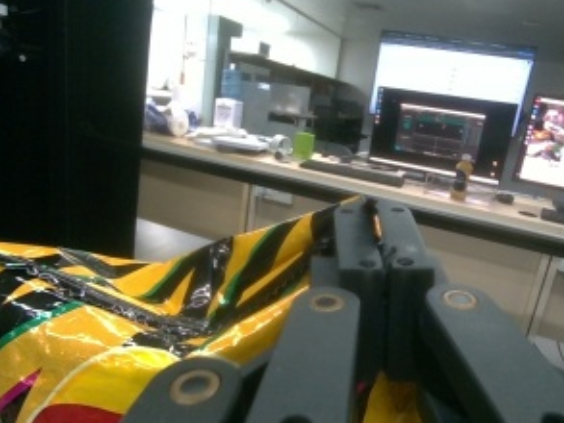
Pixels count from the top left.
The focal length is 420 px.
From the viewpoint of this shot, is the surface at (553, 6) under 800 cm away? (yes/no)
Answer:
yes
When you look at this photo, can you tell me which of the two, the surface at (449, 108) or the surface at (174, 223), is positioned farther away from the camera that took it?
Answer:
I think the surface at (174, 223).
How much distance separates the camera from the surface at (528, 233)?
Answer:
Depth: 93 cm.
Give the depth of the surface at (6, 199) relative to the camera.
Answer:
Its depth is about 133 cm.
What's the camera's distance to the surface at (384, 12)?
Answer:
Its depth is about 392 cm.
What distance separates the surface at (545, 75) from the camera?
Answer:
The surface at (545, 75) sits about 357 cm away.
